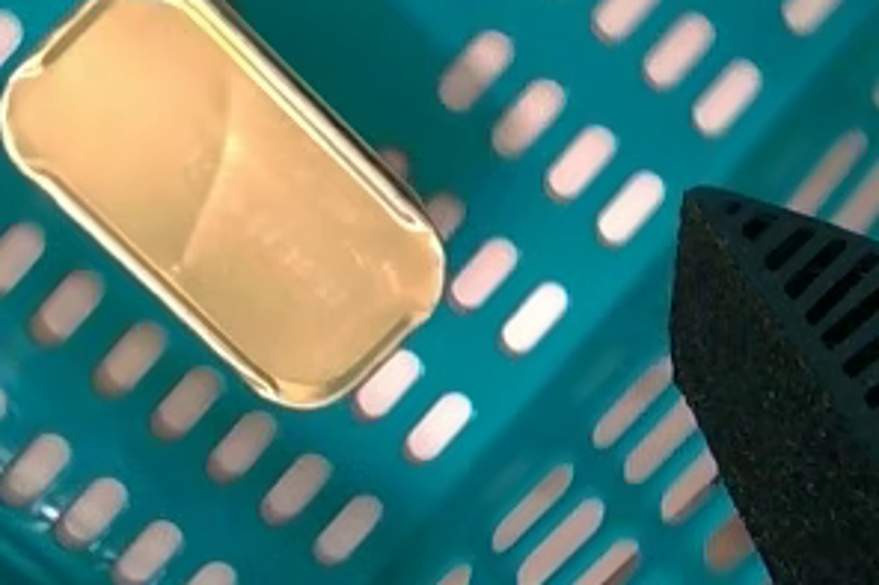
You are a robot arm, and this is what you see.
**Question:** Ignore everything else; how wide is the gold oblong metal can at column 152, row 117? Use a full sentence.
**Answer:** For the gold oblong metal can at column 152, row 117, the width is 2.0 inches.

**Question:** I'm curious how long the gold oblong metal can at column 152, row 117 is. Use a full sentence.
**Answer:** Measured along its longest side, the gold oblong metal can at column 152, row 117 is about 3.6 inches.

